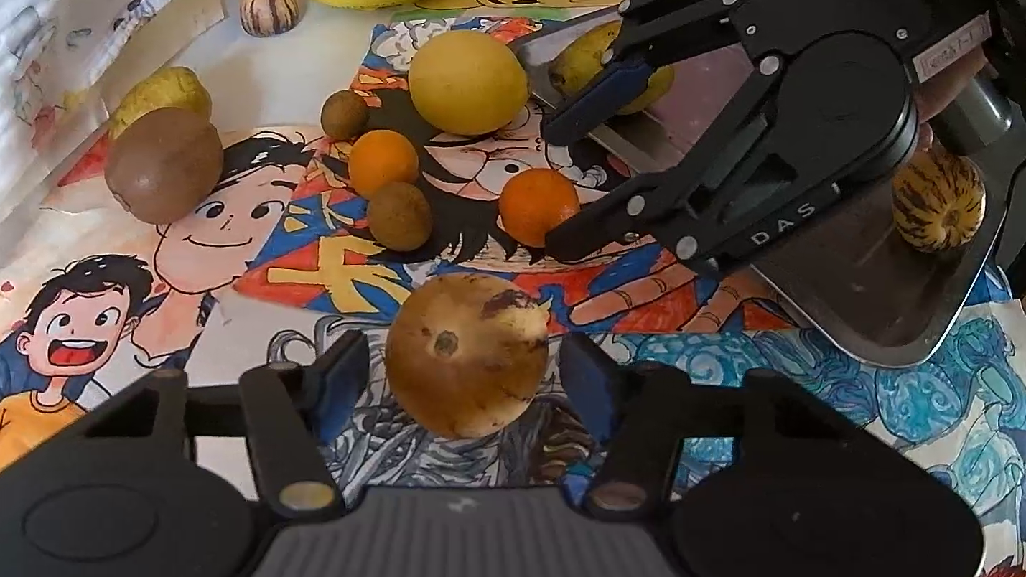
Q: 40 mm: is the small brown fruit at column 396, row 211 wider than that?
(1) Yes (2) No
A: 2
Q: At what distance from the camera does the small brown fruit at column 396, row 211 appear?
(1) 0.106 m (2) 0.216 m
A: 2
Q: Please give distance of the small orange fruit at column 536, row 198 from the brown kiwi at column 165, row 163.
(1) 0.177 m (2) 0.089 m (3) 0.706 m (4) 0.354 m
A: 1
